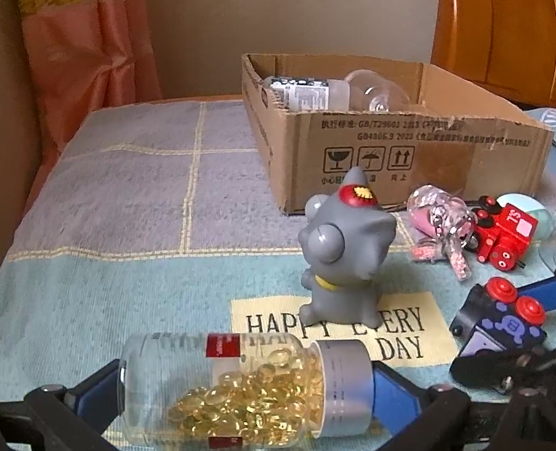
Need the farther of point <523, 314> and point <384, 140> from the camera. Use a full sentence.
Of the two, point <523, 314> and point <384, 140>, the farther is point <384, 140>.
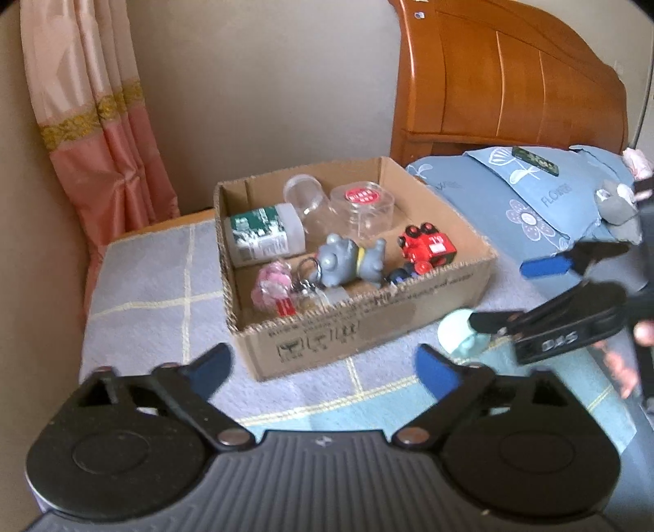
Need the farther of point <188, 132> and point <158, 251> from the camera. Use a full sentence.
Of the two, point <188, 132> and point <158, 251>, the farther is point <188, 132>.
